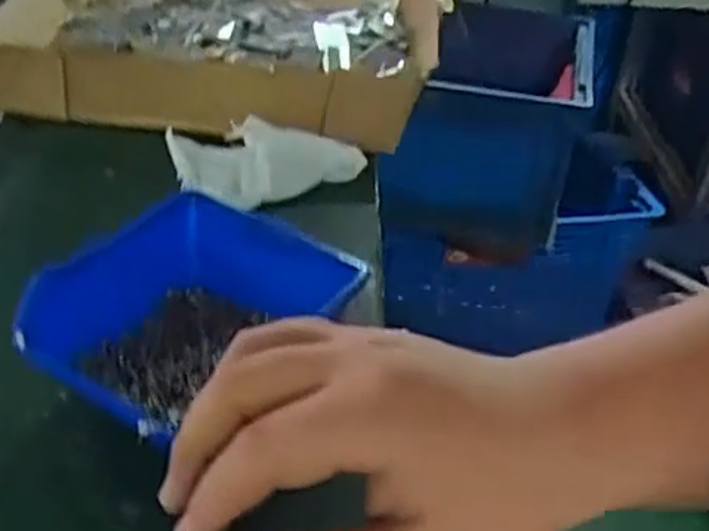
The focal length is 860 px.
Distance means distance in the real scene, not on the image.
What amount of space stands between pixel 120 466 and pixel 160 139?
0.995 ft

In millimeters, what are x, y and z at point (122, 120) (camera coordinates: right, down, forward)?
(-181, -113, 659)

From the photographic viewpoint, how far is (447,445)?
26.0 centimetres

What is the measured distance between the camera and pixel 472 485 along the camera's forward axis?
0.264 meters

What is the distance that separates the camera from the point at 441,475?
25.9 centimetres

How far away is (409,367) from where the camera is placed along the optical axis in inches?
10.71

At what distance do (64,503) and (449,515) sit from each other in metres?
0.188

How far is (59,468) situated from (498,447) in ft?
0.696

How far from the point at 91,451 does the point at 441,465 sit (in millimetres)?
199

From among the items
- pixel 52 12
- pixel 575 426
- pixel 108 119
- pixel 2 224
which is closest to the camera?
pixel 575 426

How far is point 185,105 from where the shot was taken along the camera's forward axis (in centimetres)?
64.4

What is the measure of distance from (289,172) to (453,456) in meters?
0.359

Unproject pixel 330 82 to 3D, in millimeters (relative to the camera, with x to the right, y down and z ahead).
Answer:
(-17, -132, 622)

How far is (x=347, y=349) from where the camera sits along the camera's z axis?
0.279 m

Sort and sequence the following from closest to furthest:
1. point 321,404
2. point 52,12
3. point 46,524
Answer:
point 321,404, point 46,524, point 52,12

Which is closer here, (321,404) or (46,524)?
(321,404)

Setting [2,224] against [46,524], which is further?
[2,224]

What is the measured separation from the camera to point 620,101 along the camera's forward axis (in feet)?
7.118

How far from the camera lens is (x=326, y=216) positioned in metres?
0.583

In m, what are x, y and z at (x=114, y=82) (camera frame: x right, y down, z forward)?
(-0.180, -0.138, 0.634)

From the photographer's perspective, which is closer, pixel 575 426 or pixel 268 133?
pixel 575 426

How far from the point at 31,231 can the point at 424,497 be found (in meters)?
0.390

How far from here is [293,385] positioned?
270mm
